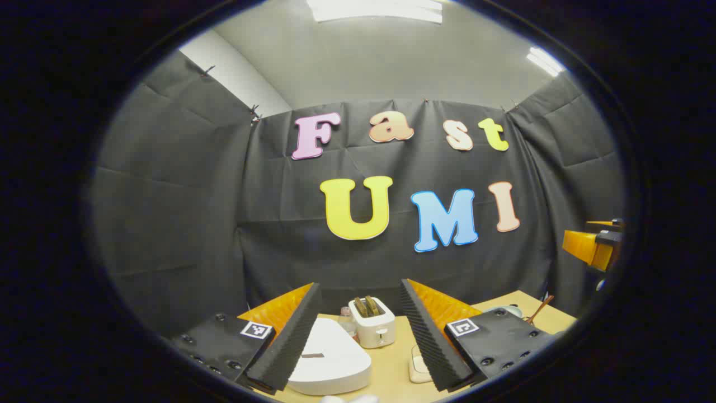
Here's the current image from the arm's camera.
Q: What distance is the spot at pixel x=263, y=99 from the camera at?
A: The camera is 1.836 meters from the spot at pixel x=263, y=99.
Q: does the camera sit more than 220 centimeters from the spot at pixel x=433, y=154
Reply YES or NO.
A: NO
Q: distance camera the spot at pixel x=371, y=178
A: Estimated at 0.912 meters.
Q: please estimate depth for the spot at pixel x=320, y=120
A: Close to 1.027 meters.
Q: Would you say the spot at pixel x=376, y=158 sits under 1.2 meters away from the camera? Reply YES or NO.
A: YES
